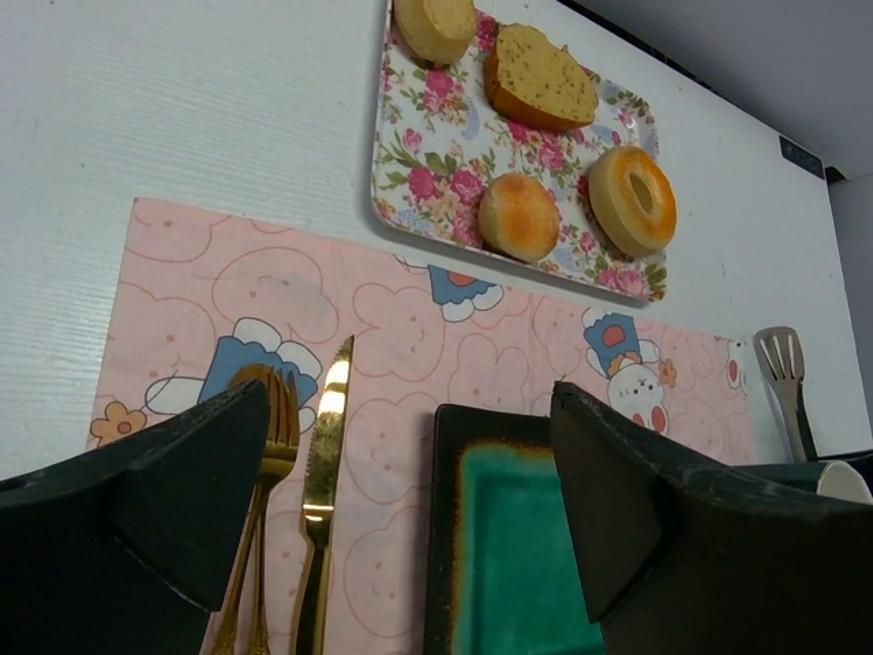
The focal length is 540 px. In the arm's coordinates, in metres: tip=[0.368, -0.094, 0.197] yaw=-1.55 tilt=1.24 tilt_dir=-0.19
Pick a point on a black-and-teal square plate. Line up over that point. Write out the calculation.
Black-and-teal square plate: at (505, 592)
Going straight down, the gripper lands at: (251, 442)
Offset right in the image ≈ 0.170 m
Offset up in the image ≈ -0.089 m
Image right, in the arm's axes = (cos(yaw), sin(yaw)) = (cos(-1.55), sin(-1.55)) = (0.021, -1.000)
Image up, in the arm's axes = (-sin(yaw), cos(yaw)) = (1.000, 0.021)
Move = offset right * image right + offset up * image up = 0.170 * (0.021, -1.000) + (-0.089) * (1.000, 0.021) = (-0.085, -0.172) m
Goal = tip + move = (0.368, -0.094) + (-0.085, -0.172) = (0.283, -0.266) m
Distance to move = sqrt((-0.085)^2 + (-0.172)^2) = 0.192 m
Lined up already (within 0.02 m)? 0.192 >= 0.02, so no
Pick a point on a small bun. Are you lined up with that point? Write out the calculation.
Small bun: at (520, 219)
Going straight down, the gripper lands at: (251, 442)
Offset right in the image ≈ 0.161 m
Offset up in the image ≈ 0.164 m
Image right, in the arm's axes = (cos(yaw), sin(yaw)) = (cos(-1.55), sin(-1.55)) = (0.021, -1.000)
Image up, in the arm's axes = (-sin(yaw), cos(yaw)) = (1.000, 0.021)
Move = offset right * image right + offset up * image up = 0.161 * (0.021, -1.000) + 0.164 * (1.000, 0.021) = (0.167, -0.158) m
Goal = tip + move = (0.368, -0.094) + (0.167, -0.158) = (0.535, -0.252) m
Distance to move = sqrt(0.167^2 + (-0.158)^2) = 0.230 m
Lined up (within 0.02 m)? 0.230 >= 0.02, so no
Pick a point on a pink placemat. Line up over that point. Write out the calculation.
Pink placemat: at (223, 292)
Going straight down, the gripper lands at: (251, 442)
Offset right in the image ≈ -0.025 m
Offset up in the image ≈ 0.084 m
Image right, in the arm's axes = (cos(yaw), sin(yaw)) = (cos(-1.55), sin(-1.55)) = (0.021, -1.000)
Image up, in the arm's axes = (-sin(yaw), cos(yaw)) = (1.000, 0.021)
Move = offset right * image right + offset up * image up = -0.025 * (0.021, -1.000) + 0.084 * (1.000, 0.021) = (0.083, 0.027) m
Goal = tip + move = (0.368, -0.094) + (0.083, 0.027) = (0.451, -0.067) m
Distance to move = sqrt(0.083^2 + 0.027^2) = 0.087 m
Lined up already (within 0.02 m)? 0.087 >= 0.02, so no
